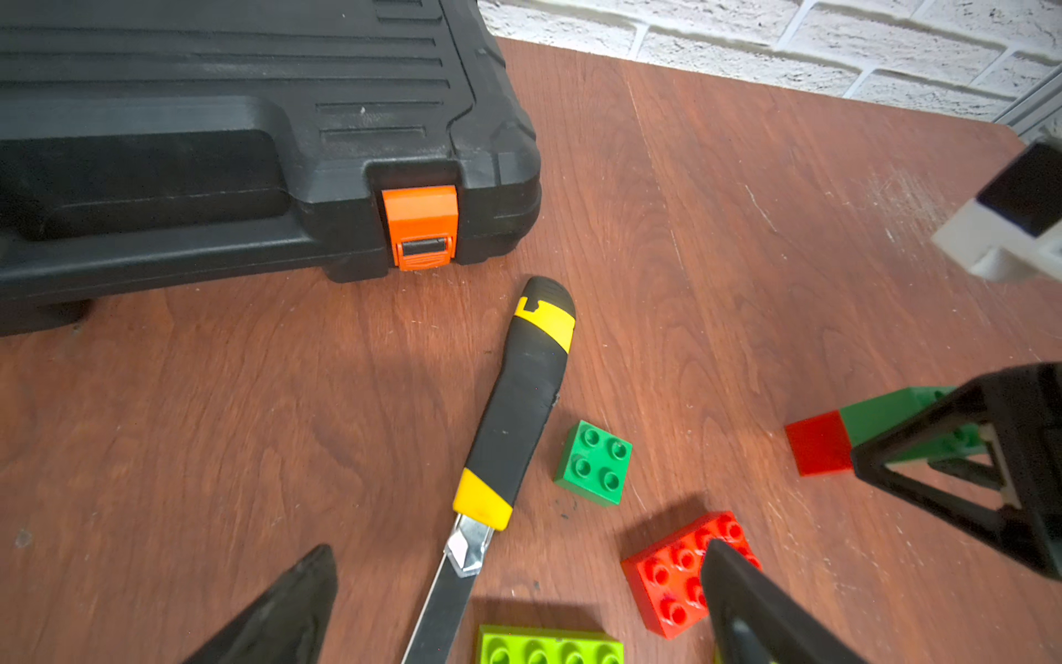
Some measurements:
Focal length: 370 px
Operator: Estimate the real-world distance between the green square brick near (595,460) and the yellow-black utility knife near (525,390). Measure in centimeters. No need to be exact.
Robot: 5 cm
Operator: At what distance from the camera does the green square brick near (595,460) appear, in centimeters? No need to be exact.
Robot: 20 cm
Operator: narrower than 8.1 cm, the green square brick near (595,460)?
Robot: Yes
